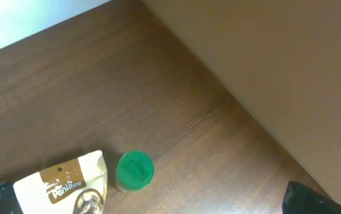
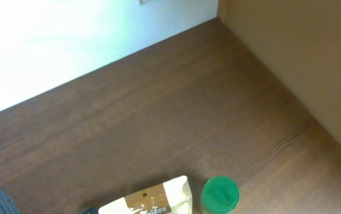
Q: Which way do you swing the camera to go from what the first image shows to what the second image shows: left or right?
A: Left.
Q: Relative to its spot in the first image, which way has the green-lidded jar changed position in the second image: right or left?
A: Right.
